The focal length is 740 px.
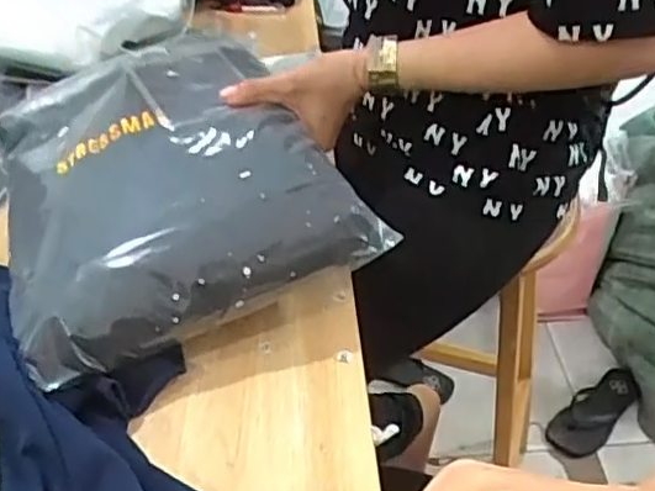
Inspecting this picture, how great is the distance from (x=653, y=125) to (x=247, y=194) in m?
1.241

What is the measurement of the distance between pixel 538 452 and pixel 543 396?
0.107 m

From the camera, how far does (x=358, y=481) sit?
474 mm

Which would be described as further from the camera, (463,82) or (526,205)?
(526,205)

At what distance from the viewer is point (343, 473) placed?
0.480 metres

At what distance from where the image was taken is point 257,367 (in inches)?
21.52

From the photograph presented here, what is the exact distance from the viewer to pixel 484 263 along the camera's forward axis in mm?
685

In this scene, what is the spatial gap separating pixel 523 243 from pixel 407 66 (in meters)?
0.204

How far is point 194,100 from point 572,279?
114.7cm

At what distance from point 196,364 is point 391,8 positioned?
343 millimetres

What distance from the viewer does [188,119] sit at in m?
0.587

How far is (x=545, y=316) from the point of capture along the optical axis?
5.170 feet

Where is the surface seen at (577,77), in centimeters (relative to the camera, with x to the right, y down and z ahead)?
(19.1, -12.9, 57.0)

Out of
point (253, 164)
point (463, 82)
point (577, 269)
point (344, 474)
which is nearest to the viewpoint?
point (344, 474)

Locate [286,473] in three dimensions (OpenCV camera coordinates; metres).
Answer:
(-0.026, 0.148, 0.481)

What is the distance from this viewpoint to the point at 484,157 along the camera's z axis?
25.13 inches

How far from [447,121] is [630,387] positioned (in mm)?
977

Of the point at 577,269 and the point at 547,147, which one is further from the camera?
the point at 577,269

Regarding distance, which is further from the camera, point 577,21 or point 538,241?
point 538,241

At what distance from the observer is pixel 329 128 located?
665 millimetres

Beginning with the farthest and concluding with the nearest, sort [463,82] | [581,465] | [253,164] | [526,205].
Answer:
[581,465]
[526,205]
[463,82]
[253,164]

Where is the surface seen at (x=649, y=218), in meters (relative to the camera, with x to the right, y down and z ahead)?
(0.612, -0.051, 1.424)

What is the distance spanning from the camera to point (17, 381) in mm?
452
